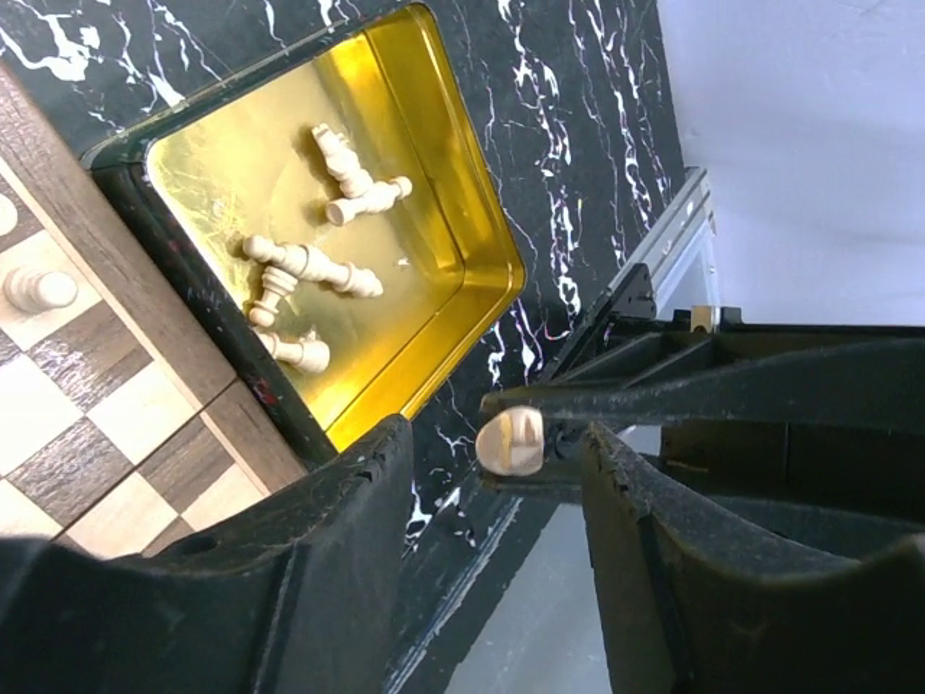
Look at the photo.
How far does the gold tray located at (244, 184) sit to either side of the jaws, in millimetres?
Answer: Left: 117 millimetres.
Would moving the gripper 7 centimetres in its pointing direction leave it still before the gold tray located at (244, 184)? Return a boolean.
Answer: True
